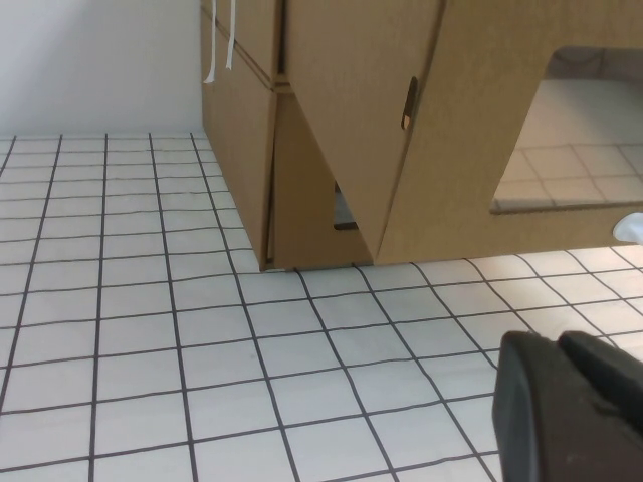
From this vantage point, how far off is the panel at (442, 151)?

Estimated at 0.25 m.

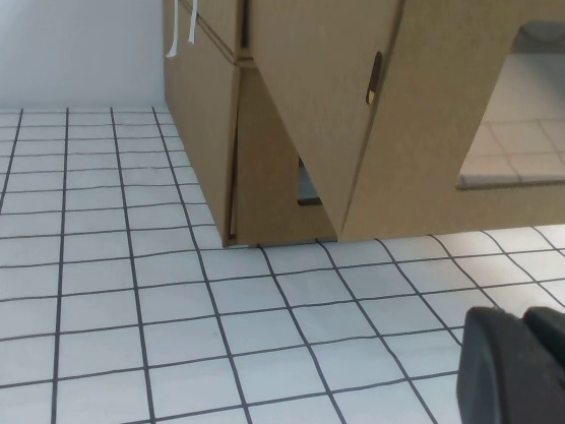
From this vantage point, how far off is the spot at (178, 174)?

Estimated at 0.56 m.

